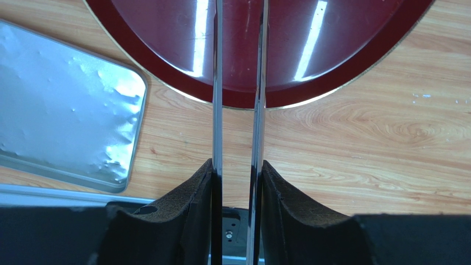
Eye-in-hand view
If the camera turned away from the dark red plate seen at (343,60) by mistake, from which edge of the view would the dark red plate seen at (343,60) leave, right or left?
right

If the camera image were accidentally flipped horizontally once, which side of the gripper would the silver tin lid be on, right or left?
right

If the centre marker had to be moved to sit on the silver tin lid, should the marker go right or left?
left

